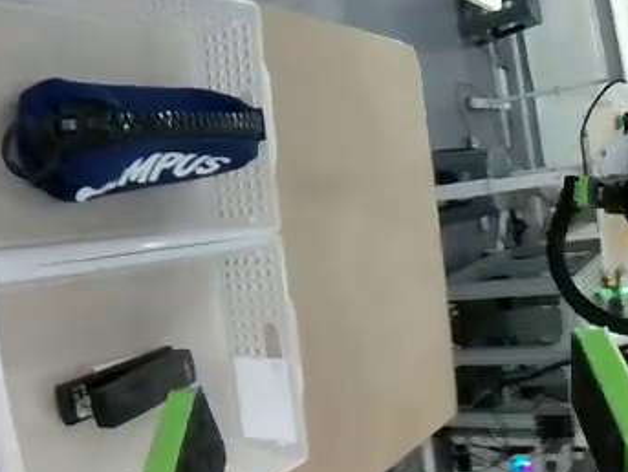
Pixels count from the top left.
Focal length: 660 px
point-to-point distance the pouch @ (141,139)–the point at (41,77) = 117 millimetres.
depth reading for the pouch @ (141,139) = 438 millimetres.
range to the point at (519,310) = 2576 millimetres.
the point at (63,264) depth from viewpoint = 407 millimetres.
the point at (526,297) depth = 2569 millimetres.
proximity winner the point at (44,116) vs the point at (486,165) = The point at (44,116).
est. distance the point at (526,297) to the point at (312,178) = 2025 millimetres.
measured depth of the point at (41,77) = 476 millimetres.
